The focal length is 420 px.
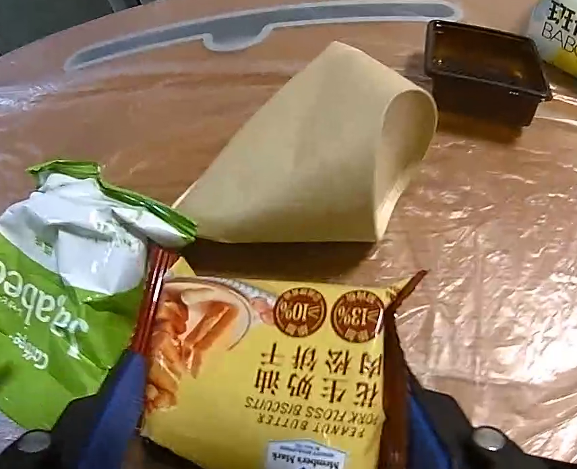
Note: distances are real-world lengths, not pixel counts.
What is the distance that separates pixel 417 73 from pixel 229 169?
0.382 feet

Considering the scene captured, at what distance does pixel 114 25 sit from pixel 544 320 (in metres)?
0.34

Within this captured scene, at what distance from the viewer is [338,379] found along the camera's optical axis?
0.328 feet

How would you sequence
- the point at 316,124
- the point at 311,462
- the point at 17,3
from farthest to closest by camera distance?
the point at 17,3 → the point at 316,124 → the point at 311,462

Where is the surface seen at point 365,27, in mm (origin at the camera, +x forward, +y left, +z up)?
(217, -46, 120)

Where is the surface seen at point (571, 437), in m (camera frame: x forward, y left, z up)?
(0.098, -0.091, -0.062)

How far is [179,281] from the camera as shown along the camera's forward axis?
120mm

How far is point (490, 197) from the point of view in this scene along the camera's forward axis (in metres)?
0.15

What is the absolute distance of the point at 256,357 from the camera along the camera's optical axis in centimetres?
10.5

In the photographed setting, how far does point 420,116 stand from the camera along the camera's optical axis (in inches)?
4.81

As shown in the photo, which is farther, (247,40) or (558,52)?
(247,40)

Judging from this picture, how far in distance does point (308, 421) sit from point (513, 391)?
0.07 meters

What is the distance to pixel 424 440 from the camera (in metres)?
0.08

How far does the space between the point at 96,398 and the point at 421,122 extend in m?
0.12

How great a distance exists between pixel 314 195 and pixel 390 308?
0.123 feet

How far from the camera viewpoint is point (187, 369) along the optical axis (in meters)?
0.10

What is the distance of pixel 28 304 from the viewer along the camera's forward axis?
0.424ft

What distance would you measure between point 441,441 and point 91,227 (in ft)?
0.39

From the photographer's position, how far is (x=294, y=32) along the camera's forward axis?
0.23m

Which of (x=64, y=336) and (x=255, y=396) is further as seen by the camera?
(x=64, y=336)

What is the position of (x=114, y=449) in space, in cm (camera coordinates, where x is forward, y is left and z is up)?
(8.0, 3.9, -4.9)

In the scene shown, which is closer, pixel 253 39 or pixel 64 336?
pixel 64 336

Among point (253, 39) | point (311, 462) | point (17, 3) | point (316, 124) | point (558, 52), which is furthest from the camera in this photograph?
point (17, 3)
